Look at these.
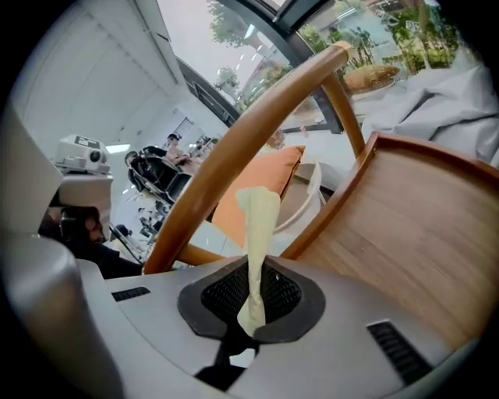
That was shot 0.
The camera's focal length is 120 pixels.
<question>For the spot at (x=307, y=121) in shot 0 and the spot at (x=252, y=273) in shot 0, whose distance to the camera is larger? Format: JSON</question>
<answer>{"estimate": "spot at (x=307, y=121) in shot 0"}</answer>
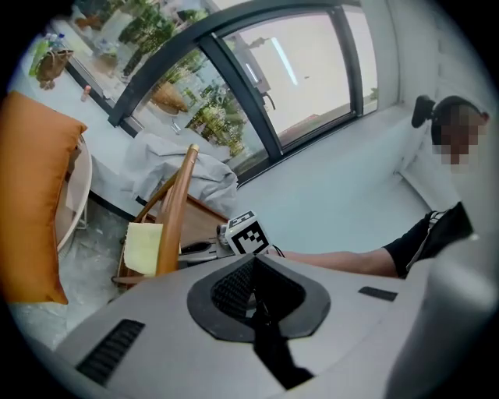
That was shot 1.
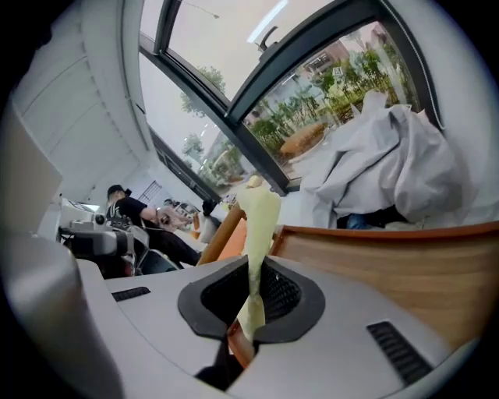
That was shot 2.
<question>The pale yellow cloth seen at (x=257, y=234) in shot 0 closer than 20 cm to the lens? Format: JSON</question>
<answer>{"estimate": true}</answer>
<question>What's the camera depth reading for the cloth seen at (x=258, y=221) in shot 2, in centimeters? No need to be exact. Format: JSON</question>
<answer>{"estimate_cm": 9}</answer>
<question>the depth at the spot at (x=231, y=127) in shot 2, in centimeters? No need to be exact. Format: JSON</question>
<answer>{"estimate_cm": 65}</answer>
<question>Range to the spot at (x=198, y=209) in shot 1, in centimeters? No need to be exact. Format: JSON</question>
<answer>{"estimate_cm": 40}</answer>
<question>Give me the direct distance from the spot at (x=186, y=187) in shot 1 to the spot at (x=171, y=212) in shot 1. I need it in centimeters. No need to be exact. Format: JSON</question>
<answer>{"estimate_cm": 6}</answer>
